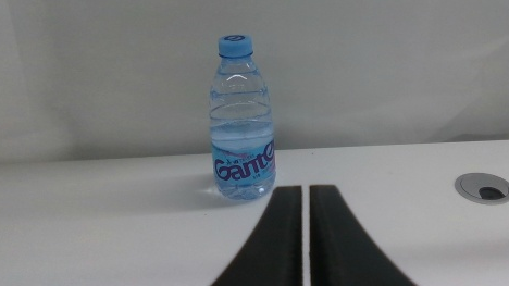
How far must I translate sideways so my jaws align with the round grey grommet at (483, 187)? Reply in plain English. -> The side offset from the fingertips to the round grey grommet at (483, 187) works out to 19.4 centimeters right.
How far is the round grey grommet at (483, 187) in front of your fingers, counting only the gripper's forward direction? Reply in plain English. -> The axial distance from the jaws to the round grey grommet at (483, 187) is 34.8 centimeters.
